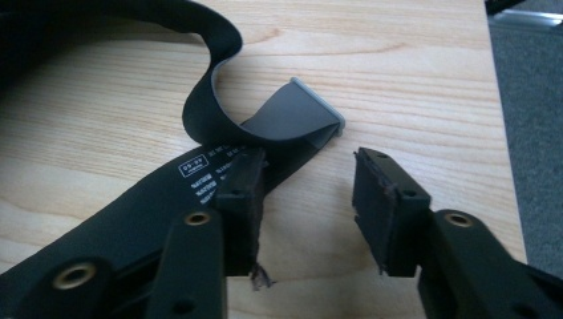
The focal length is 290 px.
Say the depth of point (359, 67). Measure in centimeters. Just the number.
Answer:
14.0
whats closer to the camera point (207, 161) or point (466, 15)
Answer:
point (207, 161)
How far away from the viewer does point (506, 152) sit (centimeters)? Just the number.
Answer:
11.7
